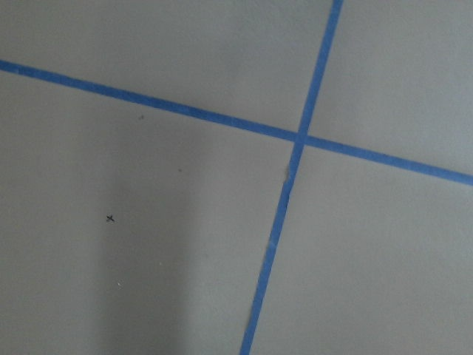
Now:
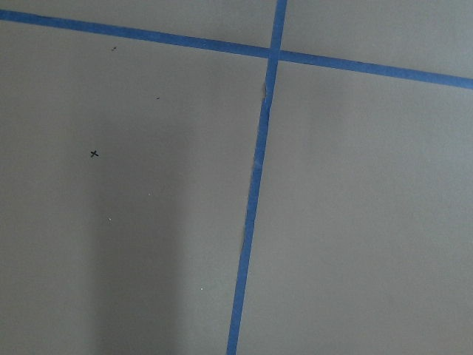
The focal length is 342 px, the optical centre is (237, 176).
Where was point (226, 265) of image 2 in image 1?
[230, 340]
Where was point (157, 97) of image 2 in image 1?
[179, 170]
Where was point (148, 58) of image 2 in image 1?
[174, 130]
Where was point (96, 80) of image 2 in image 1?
[120, 147]
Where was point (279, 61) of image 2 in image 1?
[305, 146]
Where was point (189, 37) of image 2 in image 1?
[217, 113]
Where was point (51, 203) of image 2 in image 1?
[63, 262]
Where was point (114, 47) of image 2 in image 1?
[142, 116]
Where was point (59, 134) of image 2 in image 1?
[78, 195]
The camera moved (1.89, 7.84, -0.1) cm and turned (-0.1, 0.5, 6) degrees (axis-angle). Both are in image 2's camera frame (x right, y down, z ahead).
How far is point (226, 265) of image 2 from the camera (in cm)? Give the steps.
Same point in image 1: (230, 340)
Lens distortion: small
Corrected for the turn = (230, 340) rotated by (0.1, -0.5, -6) degrees = (244, 339)
Shift in y = 339 - 265 = 74 px
Pixels from centre = 339 - 176 = 163 px
Depth = (focal length * move down - pixels from centre * move ahead) / shift = (342 * 7.84 - 163 * (-0.1)) / 74 = (2681.28 - (-16.3)) / 74 = 2697.58 / 74 = 36.5 cm
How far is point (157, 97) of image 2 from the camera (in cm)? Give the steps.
Same point in image 1: (179, 170)
Lens distortion: small
Corrected for the turn = (179, 170) rotated by (0.1, -0.5, -6) degrees = (176, 176)
Shift in y = 176 - 97 = 79 px
Pixels from centre = 176 - 176 = 0 px
Depth = (focal length * move down - pixels from centre * move ahead) / shift = (342 * 7.84 - 0 * (-0.1)) / 79 = (2681.28 - 0) / 79 = 2681.28 / 79 = 33.9 cm
